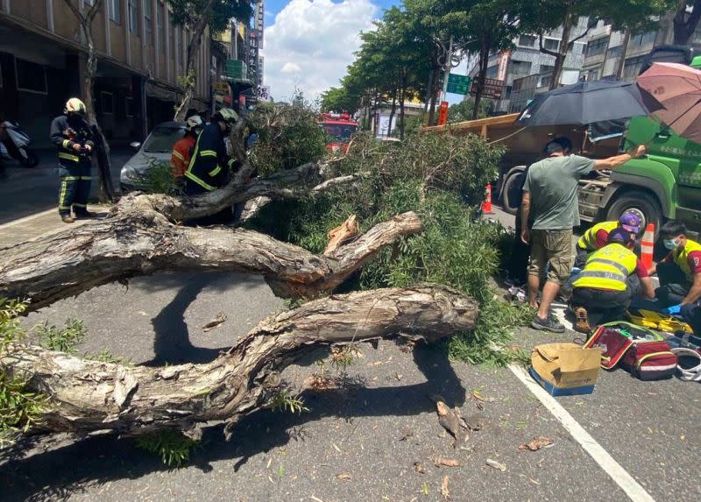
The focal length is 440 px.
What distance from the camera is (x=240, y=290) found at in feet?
16.9

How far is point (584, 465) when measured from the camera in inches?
105

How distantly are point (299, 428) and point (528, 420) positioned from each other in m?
1.61

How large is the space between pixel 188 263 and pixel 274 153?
366 centimetres

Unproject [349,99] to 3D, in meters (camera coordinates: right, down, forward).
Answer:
(-0.15, -17.14, 49.25)

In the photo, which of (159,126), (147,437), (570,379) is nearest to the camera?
(147,437)

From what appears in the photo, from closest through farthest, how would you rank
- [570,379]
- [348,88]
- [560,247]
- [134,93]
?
[570,379]
[560,247]
[134,93]
[348,88]

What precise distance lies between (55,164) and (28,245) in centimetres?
1315

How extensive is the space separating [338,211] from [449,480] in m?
3.91

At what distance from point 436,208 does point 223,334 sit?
258cm

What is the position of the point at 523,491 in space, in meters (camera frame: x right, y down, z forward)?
(0.97, 1.35, 2.45)

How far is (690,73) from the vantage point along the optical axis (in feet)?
16.2

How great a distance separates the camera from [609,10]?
13648mm

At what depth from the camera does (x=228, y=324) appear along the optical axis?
4.26 metres

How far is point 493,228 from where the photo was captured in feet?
18.6

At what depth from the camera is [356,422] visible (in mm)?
2961

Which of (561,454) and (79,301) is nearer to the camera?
(561,454)

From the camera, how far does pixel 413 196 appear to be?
503 centimetres

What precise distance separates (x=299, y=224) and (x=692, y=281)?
457 centimetres

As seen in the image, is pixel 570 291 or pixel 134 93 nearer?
pixel 570 291

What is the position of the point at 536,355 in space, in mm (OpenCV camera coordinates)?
(1575, 882, 3684)

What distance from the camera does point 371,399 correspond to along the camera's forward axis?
10.6ft

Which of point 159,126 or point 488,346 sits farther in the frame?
point 159,126
